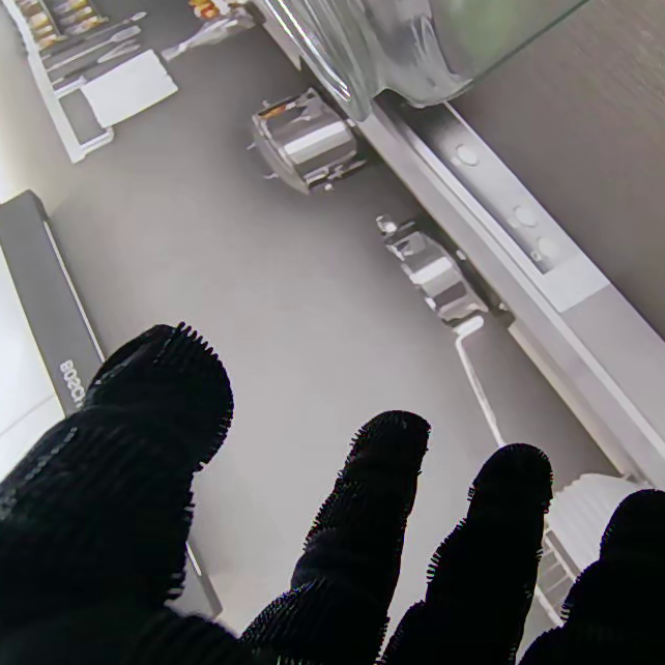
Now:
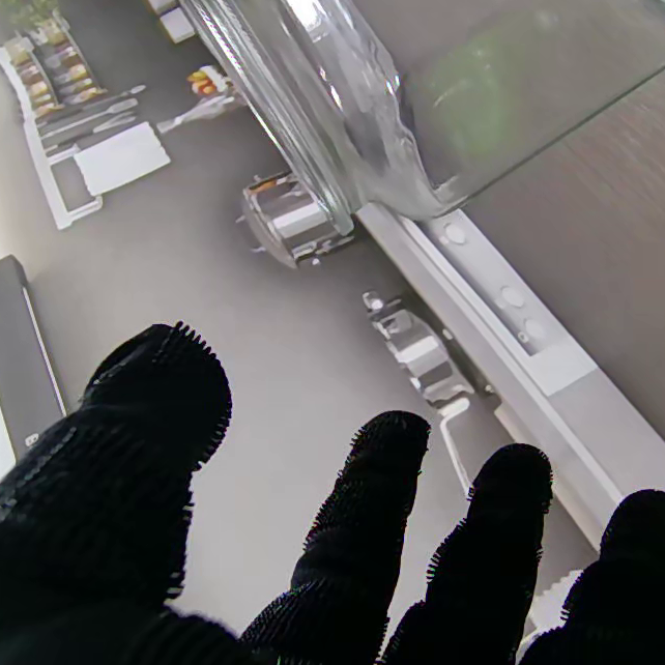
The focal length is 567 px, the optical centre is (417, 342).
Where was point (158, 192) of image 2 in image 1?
[168, 121]
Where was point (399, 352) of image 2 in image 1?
[413, 274]
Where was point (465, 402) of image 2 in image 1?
[479, 320]
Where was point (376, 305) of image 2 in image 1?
[389, 228]
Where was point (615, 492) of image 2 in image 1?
[626, 403]
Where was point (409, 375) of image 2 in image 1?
[424, 295]
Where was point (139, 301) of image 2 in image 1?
[157, 233]
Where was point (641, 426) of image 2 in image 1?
[651, 338]
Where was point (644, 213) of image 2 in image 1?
[655, 112]
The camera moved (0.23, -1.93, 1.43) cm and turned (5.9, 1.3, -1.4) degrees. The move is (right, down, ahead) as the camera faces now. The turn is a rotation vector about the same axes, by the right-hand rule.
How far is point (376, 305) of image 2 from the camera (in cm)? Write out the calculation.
Match in image 1: (389, 228)
Lens distortion: small
Without the rotation = (389, 228) rotated by (-5.9, -1.3, 1.4) degrees = (379, 287)
Parallax in y = 287 - 305 = -18 px
Pixels from centre = 287 - 342 = -55 px
Depth = (focal length * move down - pixels from centre * move ahead) / parallax = (567 * (-1.93) - (-55) * 1.43) / (-18) = (-1094.31 - (-78.65)) / (-18) = -1015.66 / (-18) = 56.4 cm
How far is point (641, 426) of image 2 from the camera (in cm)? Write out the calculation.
Match in image 1: (651, 338)
Lens distortion: small
Without the rotation = (651, 338) rotated by (-5.9, -1.3, 1.4) degrees = (637, 402)
Parallax in y = 402 - 426 = -24 px
Pixels from centre = 402 - 342 = 60 px
Depth = (focal length * move down - pixels from centre * move ahead) / parallax = (567 * (-1.93) - 60 * 1.43) / (-24) = (-1094.31 - 85.8) / (-24) = -1180.11 / (-24) = 49.2 cm
